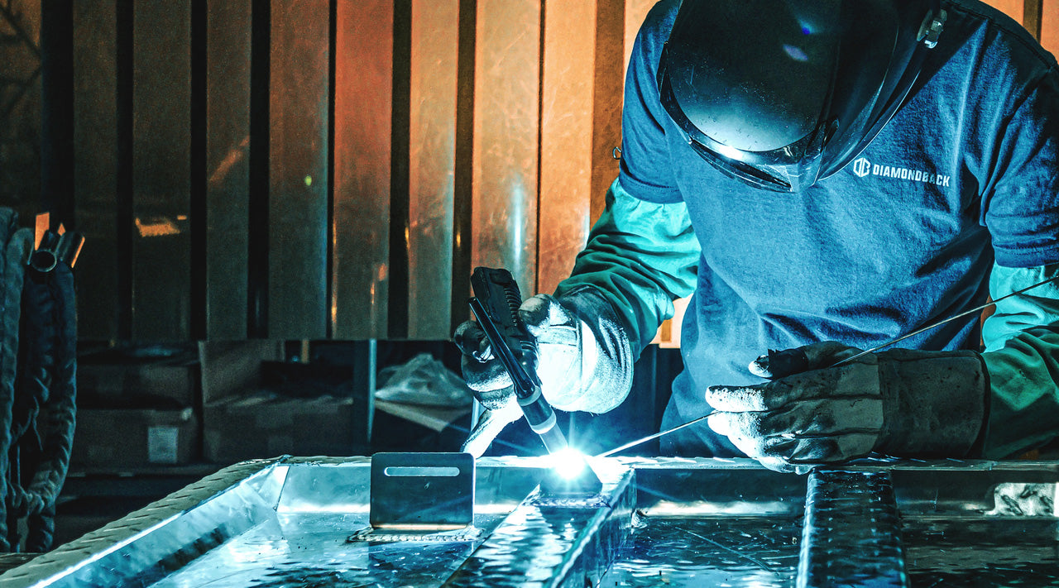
Measure how far the welding glove located at (853, 406) and the welding torch located at (515, 360) are from each other. Answer in m. -> 0.35
Looking at the teal sleeve located at (638, 260), how wide is it in m? -> 0.17
Teleop here, how wide is the welding torch so I can set the jaws in m? -> 0.05
